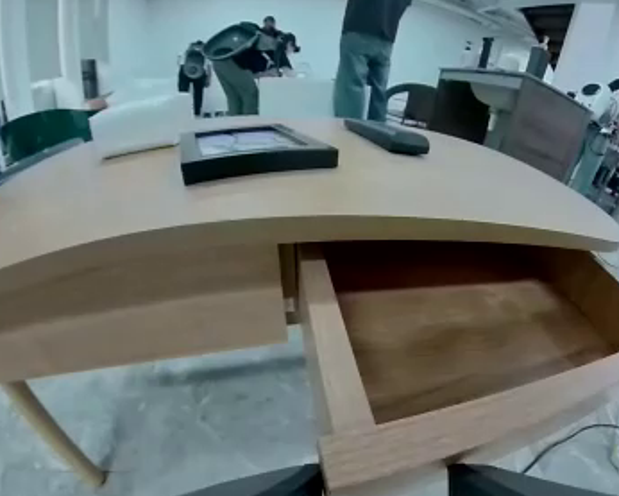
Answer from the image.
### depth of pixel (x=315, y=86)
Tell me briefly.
Somewhere near 1834 mm.

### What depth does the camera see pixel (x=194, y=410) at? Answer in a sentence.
It's roughly 479 mm from the lens.

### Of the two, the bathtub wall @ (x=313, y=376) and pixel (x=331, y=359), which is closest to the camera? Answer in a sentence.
I can't tell, because I don't see any bathtub wall.

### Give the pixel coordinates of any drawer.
(x=442, y=335)

